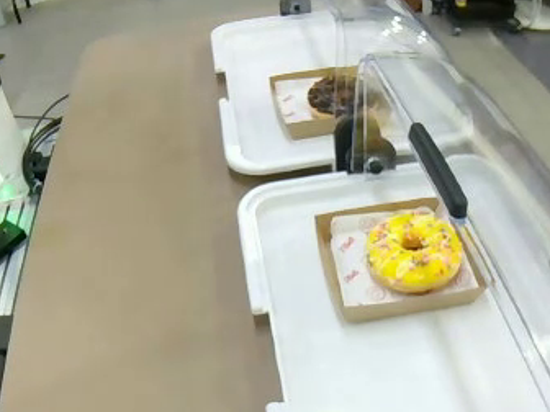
1. Which direction, right or left, would a camera pan that heads away from the yellow donut?
Left
2. Of the left or right border of the picture, which does the yellow donut sit away from?
Left
3. To get the box at (442, 300) centred in the shot as soon as possible, should the camera turn left or right?
Right
